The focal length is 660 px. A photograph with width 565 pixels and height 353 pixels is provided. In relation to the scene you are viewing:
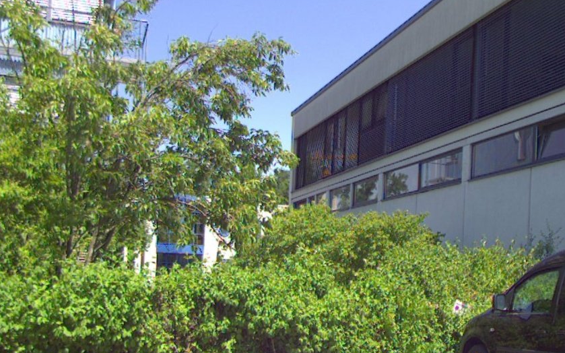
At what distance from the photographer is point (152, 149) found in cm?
1159

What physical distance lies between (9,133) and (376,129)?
16.8 metres

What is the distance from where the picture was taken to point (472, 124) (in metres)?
17.6

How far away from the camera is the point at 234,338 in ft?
27.6

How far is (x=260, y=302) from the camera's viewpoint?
820 cm

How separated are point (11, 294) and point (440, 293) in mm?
5767

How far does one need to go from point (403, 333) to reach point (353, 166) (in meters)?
16.8

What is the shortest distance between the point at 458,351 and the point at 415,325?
34.3 inches

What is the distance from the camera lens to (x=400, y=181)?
2368 centimetres

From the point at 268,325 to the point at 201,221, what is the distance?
11.1 ft

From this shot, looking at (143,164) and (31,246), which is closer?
(31,246)

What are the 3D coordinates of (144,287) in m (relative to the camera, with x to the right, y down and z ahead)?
(-1.71, 1.32, 8.17)

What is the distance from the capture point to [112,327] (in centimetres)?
787

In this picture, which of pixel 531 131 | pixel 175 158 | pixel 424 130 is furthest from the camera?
pixel 424 130

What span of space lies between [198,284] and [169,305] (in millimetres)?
444

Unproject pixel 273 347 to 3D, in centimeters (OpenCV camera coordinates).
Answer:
(-12, 225, 893)

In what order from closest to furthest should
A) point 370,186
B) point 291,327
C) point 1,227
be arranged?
point 291,327, point 1,227, point 370,186

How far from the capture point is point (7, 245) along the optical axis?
29.3 feet

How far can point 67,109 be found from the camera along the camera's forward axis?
845 cm

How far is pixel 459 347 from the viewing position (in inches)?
332

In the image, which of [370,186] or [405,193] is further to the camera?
[370,186]

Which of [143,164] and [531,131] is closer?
[143,164]

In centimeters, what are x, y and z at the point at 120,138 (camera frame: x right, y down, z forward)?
(-211, -46, 887)
